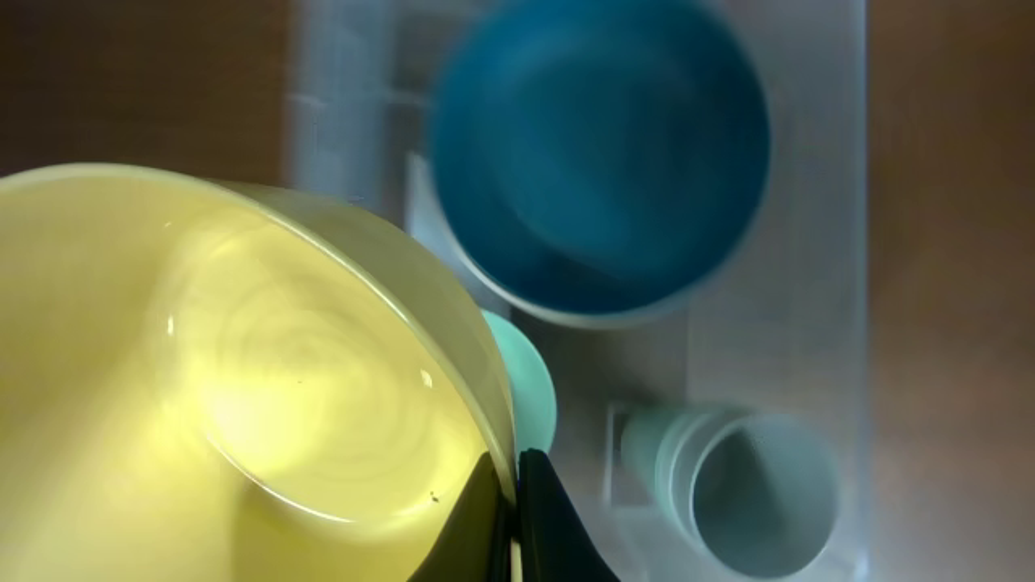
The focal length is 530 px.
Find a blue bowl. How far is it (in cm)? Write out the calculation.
Location: (602, 123)
Edges: (432, 159), (767, 159)
Size in pixels = 767 − 432 = 335 px
Actual size ≈ 20.6 cm
Depth = focal length × actual size / size in pixels = 530 × 20.6 / 335 = 32.6 cm
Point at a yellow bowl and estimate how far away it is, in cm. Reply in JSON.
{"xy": [246, 333], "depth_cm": 13.2}
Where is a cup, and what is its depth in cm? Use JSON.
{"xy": [699, 443], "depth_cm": 26.2}
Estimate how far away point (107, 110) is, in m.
0.341
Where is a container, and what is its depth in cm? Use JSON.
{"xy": [756, 348], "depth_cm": 39.1}
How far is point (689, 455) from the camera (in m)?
0.264
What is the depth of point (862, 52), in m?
0.425
